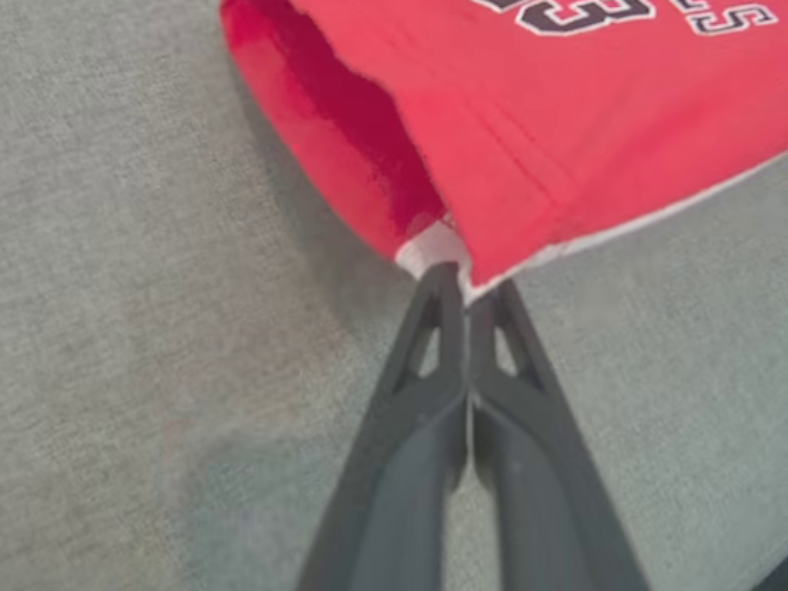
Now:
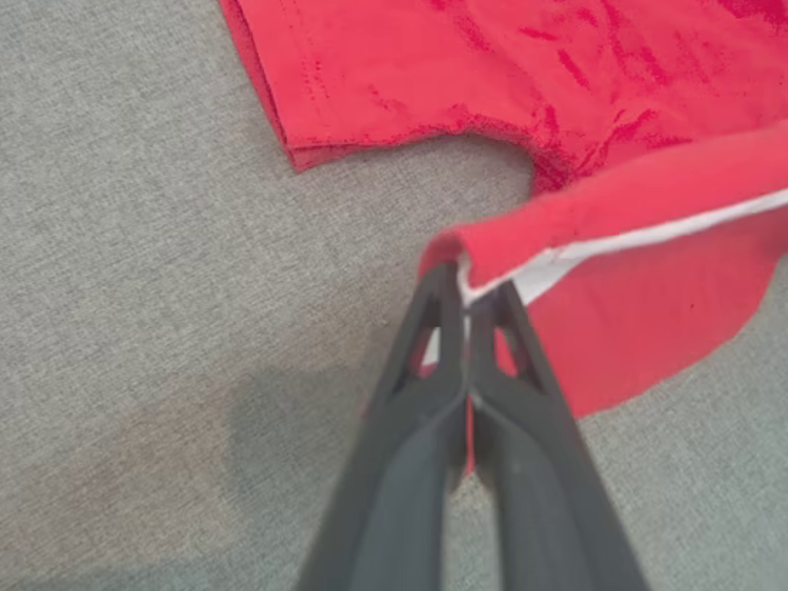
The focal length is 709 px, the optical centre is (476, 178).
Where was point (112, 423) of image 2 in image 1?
[42, 145]
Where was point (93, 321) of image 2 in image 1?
[37, 51]
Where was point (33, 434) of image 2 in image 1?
out of view
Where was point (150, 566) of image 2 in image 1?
[62, 287]
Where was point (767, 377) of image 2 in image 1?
[726, 228]
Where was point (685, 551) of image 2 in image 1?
[630, 379]
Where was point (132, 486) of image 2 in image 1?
[54, 207]
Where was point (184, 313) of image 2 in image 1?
[131, 58]
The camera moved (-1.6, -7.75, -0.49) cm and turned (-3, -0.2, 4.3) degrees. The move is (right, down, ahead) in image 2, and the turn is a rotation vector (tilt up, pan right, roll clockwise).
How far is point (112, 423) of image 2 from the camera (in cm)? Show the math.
In image 1: (42, 145)
Lens distortion: small
Corrected for the turn = (42, 145) rotated by (3, 0.2, -4.3) degrees = (42, 140)
Parallax in y = 140 - 423 = -283 px
Pixels from centre = 140 - 178 = -38 px
Depth = (focal length × move down - pixels from centre × move ahead) / parallax = (709 × (-7.75) - (-38) × (-0.49)) / (-283) = (-5494.75 - 18.62) / (-283) = -5513.37 / (-283) = 19.5 cm
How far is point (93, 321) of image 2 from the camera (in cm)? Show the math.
In image 1: (37, 51)
Lens distortion: small
Corrected for the turn = (37, 51) rotated by (3, 0.2, -4.3) degrees = (26, 46)
Parallax in y = 46 - 321 = -275 px
Pixels from centre = 46 - 178 = -132 px
Depth = (focal length × move down - pixels from centre × move ahead) / parallax = (709 × (-7.75) - (-132) × (-0.49)) / (-275) = (-5494.75 - 64.68) / (-275) = -5559.43 / (-275) = 20.2 cm
